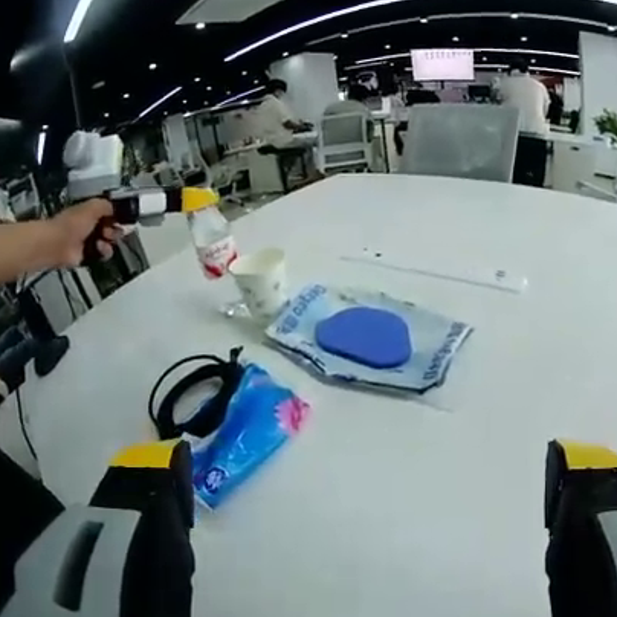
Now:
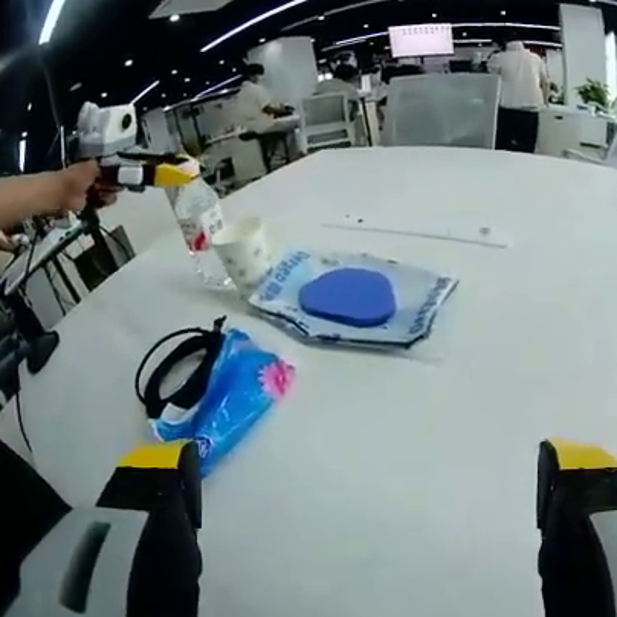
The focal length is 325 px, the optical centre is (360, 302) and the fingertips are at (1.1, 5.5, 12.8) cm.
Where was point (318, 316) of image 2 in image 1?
[334, 355]
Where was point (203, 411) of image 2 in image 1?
[219, 443]
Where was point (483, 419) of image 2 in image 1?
[490, 466]
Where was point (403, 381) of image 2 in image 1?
[417, 425]
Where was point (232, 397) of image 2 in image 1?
[249, 432]
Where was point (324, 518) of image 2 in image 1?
[333, 553]
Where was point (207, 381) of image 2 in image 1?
[224, 414]
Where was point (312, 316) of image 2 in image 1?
[328, 354]
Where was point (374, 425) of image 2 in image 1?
[386, 467]
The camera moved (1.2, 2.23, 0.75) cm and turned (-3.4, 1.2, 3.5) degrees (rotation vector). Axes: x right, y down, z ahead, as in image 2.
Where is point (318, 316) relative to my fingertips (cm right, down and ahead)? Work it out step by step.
Same point in image 1: (334, 355)
Lens distortion: small
With the camera's turn undone = (334, 355) rotated by (3.4, -1.2, -3.5) degrees = (330, 337)
Disparity in y = 337 − 316 = 21 px
Pixels from centre = 337 − 302 = 35 px
Depth = (focal length × move down − pixels from centre × move ahead) ÷ disparity = (325 × 2.23 − 35 × 0.75) ÷ 21 = (724.75 − 26.25) ÷ 21 = 698.5 ÷ 21 = 33.3 cm
Right of the camera = (x − centre x) × depth ÷ focal length = (318 − 360) × 33.3 ÷ 325 = -4.3 cm
Down from the camera = (y − centre y) × depth ÷ focal length = (316 − 302) × 33.3 ÷ 325 = 1.4 cm
From the fingertips = (right, down, depth) − fingertips = (-4.3, 1.4, 33.3) − (1.1, 5.5, 12.8) = (-5.4, -4.1, 20.5) cm
If I closed now, would that point be between the fingertips? no
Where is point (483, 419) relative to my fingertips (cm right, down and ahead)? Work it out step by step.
Same point in image 1: (490, 466)
Lens distortion: too large to triangulate
Depth by eye ≈ 22.0 cm
Right of the camera ≈ 9.2 cm
Down from the camera ≈ 8.8 cm
From the fingertips = (right, down, depth) − fingertips = (9.2, 8.8, 22.0) − (1.1, 5.5, 12.8) = (8.1, 3.3, 9.2) cm
If I closed now, would that point be between the fingertips? no
